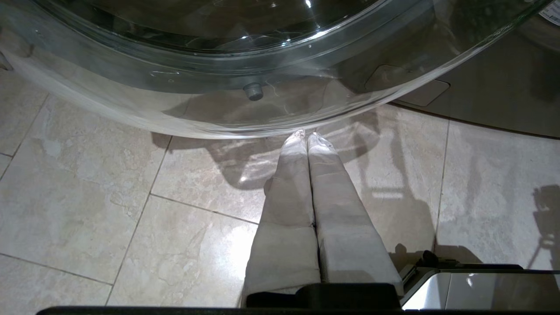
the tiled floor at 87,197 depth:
0.672 m.
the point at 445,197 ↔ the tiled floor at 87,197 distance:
0.851 m.
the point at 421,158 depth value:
0.718 m.
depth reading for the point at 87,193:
0.675 m.
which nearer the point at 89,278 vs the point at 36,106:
The point at 89,278.
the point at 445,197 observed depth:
0.692 m.
